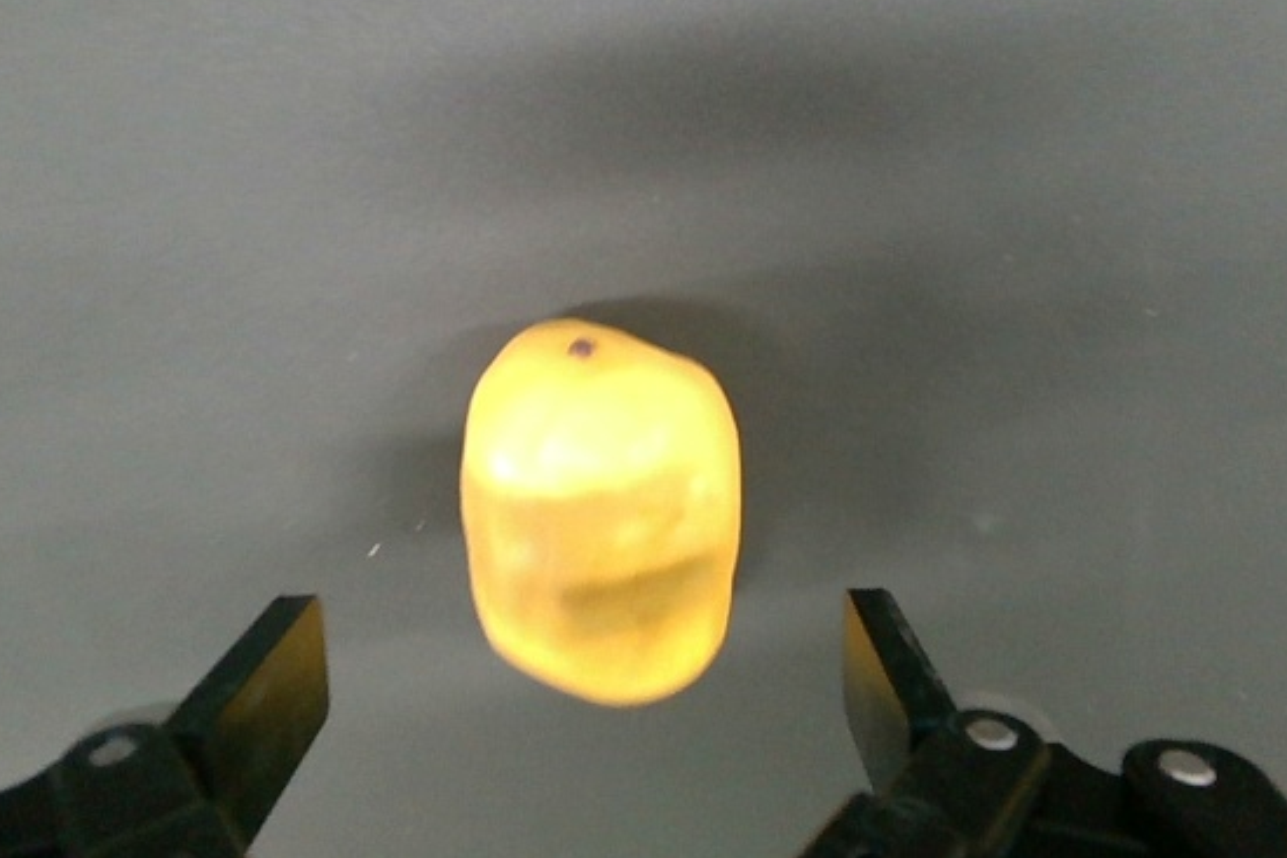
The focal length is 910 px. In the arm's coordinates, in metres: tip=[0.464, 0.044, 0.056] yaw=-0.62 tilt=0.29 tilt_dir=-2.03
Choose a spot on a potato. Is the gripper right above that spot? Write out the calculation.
Potato: pixel (596, 514)
Where the gripper would land: (588, 575)
Offset right in the image ≈ 0.002 m
Offset up in the image ≈ 0.014 m
Image right, in the arm's axes = (cos(yaw), sin(yaw)) = (cos(-0.62), sin(-0.62)) = (0.814, -0.581)
Image up, in the arm's axes = (-sin(yaw), cos(yaw)) = (0.581, 0.814)
Move = offset right × image right + offset up × image up = 0.002 × (0.814, -0.581) + 0.014 × (0.581, 0.814) = (0.010, 0.010) m
Goal = tip + move = (0.464, 0.044) + (0.010, 0.010) = (0.474, 0.054) m
Length of the move = √(0.010² + 0.010²) = 0.014 m
Lined up (within 0.02 m)? 0.014 < 0.02, so yes
